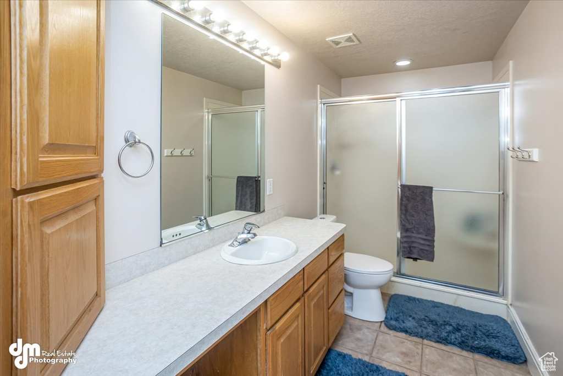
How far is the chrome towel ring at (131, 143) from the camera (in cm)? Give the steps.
Endpoints: (132, 130), (132, 178)
Real size ≈ 20.1 cm
Apparent size = 178 − 130 = 48 px
Focal length ≈ 290 px
Distance = focal length × real size ÷ apparent size = 290 × 20.1 ÷ 48 = 121.4 cm
